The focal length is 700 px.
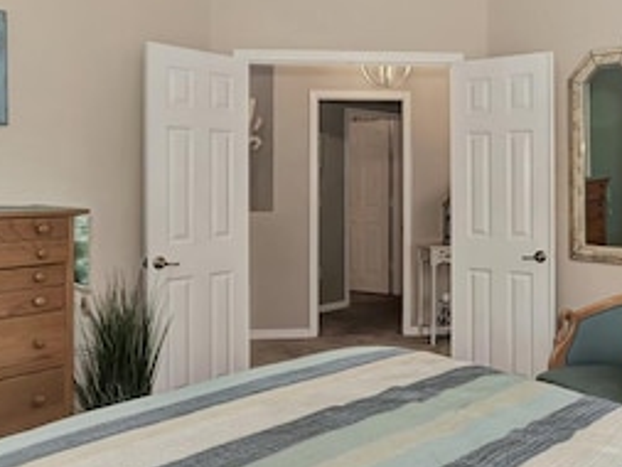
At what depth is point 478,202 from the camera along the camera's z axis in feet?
13.2

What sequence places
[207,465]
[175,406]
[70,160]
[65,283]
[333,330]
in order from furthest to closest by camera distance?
[333,330] > [70,160] > [65,283] > [175,406] > [207,465]

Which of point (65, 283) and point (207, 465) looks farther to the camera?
point (65, 283)

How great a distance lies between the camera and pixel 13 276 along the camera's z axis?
9.88 feet

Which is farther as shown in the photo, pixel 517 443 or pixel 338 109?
pixel 338 109

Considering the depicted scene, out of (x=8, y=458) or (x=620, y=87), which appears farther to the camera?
(x=620, y=87)

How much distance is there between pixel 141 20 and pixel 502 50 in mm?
2093

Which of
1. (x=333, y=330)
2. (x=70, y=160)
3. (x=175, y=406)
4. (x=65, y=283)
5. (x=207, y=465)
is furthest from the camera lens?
(x=333, y=330)

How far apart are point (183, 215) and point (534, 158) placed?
77.1 inches

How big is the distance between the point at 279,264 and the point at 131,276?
218 cm

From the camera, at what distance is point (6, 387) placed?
3.02 m

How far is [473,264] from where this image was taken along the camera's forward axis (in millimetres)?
4091

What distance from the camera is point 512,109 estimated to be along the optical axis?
12.5ft

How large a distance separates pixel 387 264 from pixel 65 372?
4.90m

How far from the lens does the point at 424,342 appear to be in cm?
578

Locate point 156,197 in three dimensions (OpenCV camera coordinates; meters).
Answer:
(-0.78, -0.20, 3.80)

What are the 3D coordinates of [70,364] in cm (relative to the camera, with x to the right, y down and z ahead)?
(-99, 54, 320)

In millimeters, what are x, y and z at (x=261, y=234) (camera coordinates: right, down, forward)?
(-380, -11, 6108)

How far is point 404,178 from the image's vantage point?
6.09 metres

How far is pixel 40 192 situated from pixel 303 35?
1.69 metres

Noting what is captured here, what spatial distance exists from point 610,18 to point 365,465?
3.02 metres

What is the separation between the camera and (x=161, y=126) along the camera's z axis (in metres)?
3.79

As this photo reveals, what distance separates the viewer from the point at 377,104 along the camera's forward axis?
23.8 feet
